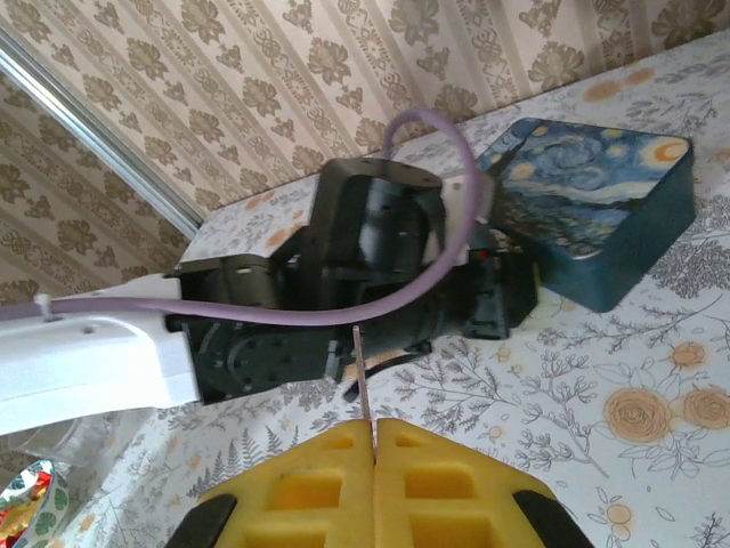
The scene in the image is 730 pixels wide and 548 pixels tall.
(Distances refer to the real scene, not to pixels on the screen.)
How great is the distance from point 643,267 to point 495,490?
1.161 ft

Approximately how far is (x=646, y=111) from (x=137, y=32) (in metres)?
0.72

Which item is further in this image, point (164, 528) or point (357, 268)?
point (164, 528)

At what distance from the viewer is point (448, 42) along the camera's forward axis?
0.59 m

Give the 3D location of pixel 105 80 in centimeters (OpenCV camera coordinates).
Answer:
(-46.1, -33.8, 77.2)

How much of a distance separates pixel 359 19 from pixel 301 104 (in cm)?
17.0

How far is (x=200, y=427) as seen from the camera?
1.728 feet

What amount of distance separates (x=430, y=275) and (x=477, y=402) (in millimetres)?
169

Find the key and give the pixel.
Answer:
(359, 378)

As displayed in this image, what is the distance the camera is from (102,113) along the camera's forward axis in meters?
0.83

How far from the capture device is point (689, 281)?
0.34 metres

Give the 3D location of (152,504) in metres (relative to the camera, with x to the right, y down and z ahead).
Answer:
(-0.239, 0.255, 0.487)

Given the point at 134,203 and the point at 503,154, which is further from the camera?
the point at 134,203

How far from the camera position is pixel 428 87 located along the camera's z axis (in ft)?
2.10

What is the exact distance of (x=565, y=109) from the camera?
54.8 centimetres

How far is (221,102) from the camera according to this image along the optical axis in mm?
749

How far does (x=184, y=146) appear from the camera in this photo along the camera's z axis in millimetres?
853

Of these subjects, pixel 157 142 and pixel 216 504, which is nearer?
pixel 216 504
